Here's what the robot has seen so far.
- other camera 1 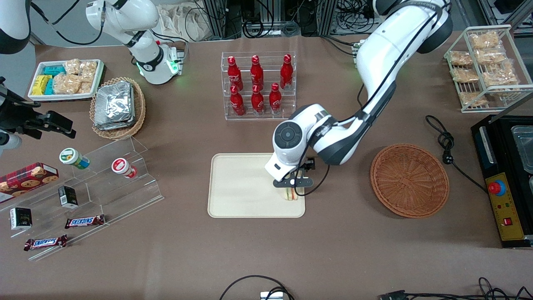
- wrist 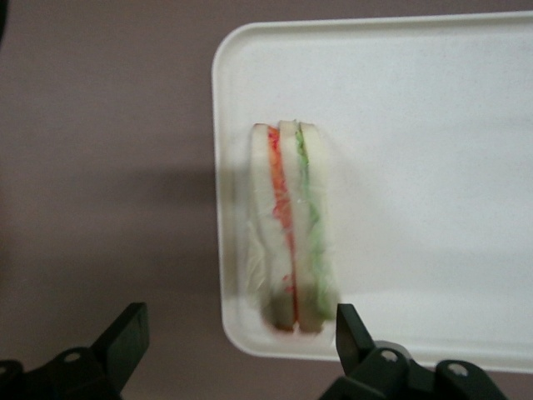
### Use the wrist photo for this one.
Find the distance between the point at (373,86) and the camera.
~23.3 centimetres

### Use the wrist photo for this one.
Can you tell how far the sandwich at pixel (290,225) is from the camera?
~20.9 centimetres

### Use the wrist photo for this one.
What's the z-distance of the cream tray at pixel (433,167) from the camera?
~24.0 centimetres

